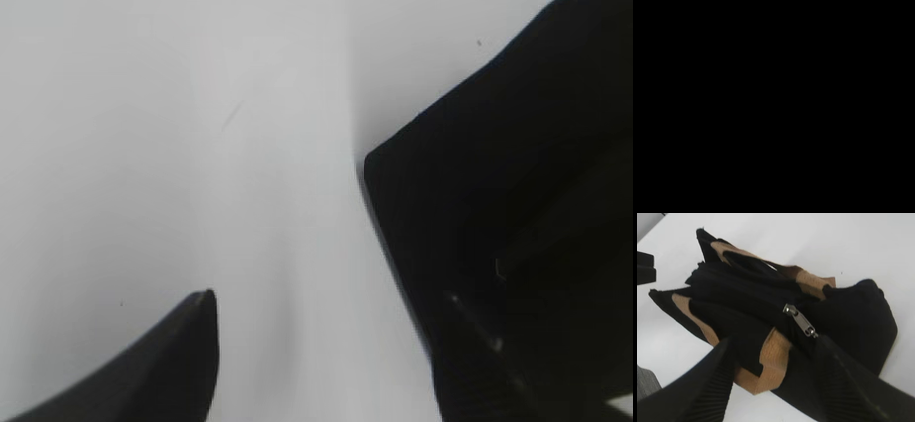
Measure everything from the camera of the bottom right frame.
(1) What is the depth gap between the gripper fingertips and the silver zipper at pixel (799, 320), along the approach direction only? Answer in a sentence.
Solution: The approach-axis offset between the TCP and the silver zipper at pixel (799, 320) is 6.8 centimetres.
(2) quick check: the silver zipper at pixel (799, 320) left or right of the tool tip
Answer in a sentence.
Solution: To line up with the silver zipper at pixel (799, 320), the gripper must shift right.
